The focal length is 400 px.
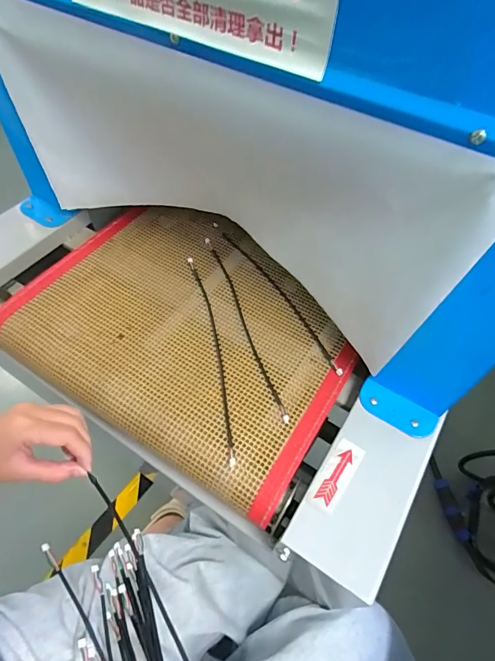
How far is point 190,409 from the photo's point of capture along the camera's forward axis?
1.396 feet

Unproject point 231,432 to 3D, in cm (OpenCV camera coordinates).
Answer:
(-1.6, 10.3, 40.8)

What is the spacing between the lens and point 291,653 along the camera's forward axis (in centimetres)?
39.3

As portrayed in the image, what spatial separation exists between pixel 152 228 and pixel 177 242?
0.050 meters

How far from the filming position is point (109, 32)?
0.312 metres

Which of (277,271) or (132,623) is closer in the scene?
(132,623)

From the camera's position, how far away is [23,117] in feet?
1.560

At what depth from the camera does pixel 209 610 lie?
42.9 cm

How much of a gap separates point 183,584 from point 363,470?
0.742ft

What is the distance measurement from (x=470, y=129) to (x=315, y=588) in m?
0.509

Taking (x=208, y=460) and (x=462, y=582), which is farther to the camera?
(x=462, y=582)

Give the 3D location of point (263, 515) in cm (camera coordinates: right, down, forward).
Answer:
(1.5, 17.1, 37.3)

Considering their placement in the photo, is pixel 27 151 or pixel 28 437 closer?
pixel 28 437

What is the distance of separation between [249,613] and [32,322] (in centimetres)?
42.7

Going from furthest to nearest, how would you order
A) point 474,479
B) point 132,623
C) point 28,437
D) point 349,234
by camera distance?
1. point 474,479
2. point 132,623
3. point 349,234
4. point 28,437

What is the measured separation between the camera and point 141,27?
0.952 feet

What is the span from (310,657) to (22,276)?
560 millimetres

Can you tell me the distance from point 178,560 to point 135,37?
50.7 cm

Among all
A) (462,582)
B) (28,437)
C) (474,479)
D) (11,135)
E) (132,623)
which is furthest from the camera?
(474,479)

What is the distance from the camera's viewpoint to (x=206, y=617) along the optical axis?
0.423m

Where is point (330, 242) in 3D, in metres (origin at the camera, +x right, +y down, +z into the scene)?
(0.079, -0.083, 0.384)

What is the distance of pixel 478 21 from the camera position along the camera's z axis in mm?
207

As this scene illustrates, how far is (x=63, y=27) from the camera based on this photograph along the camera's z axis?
13.31 inches
